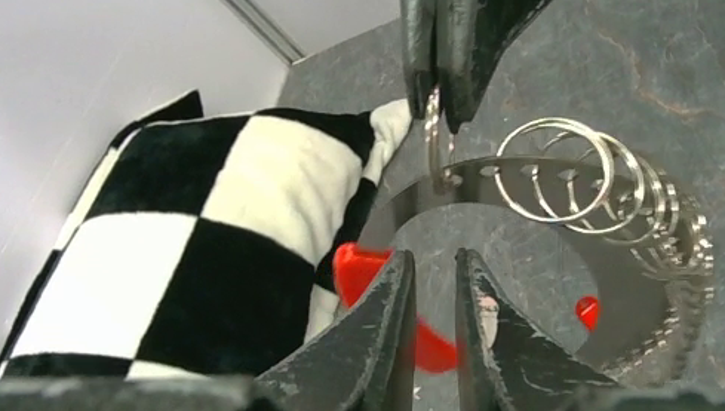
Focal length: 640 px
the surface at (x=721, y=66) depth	56 cm
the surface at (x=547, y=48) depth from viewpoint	73 cm
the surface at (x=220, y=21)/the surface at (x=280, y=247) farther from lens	the surface at (x=220, y=21)
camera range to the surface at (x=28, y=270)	77 cm
